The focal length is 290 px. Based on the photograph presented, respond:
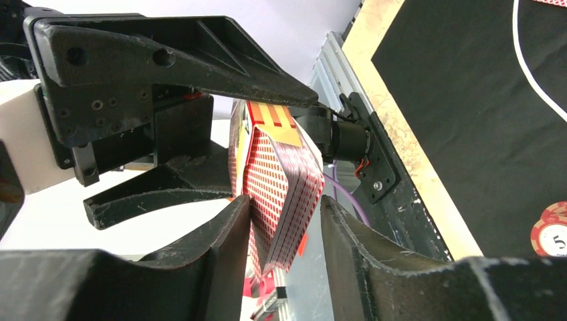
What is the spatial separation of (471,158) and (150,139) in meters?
0.312

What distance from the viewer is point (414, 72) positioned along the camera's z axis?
0.397 meters

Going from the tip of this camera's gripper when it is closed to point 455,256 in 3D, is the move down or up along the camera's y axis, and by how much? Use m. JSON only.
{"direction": "down", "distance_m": 0.076}

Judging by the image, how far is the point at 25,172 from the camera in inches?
5.61

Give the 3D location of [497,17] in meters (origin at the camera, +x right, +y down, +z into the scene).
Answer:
(0.214, -0.151, 0.294)

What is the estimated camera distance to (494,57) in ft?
0.963

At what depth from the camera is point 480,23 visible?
0.311 meters

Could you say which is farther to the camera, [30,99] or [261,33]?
[261,33]

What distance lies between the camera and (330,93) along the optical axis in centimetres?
60.5

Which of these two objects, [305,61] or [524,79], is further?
[305,61]

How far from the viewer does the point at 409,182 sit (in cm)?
38.7

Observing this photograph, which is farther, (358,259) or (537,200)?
(537,200)

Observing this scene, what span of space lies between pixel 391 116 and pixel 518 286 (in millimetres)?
432

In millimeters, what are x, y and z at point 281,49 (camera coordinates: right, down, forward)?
(-17, -258, 647)

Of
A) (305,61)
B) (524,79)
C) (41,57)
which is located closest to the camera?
(41,57)

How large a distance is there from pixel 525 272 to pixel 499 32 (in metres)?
0.350

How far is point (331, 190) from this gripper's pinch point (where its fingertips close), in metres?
0.424

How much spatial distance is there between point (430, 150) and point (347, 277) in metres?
0.329

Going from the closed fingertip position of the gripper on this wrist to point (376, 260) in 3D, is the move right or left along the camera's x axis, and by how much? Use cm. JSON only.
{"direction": "right", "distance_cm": 2.3}

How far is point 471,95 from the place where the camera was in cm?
31.5

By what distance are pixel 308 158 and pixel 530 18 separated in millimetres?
292

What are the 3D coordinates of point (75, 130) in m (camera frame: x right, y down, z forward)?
(-0.105, -0.017, 0.141)

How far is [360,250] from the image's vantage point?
0.256 feet

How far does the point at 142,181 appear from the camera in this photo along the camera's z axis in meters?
0.181

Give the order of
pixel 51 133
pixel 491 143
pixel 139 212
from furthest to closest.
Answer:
pixel 491 143 → pixel 139 212 → pixel 51 133

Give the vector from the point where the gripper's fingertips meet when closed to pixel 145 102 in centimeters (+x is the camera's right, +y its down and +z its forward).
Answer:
(-8.0, -6.2, 1.7)

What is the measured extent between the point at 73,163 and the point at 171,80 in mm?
79
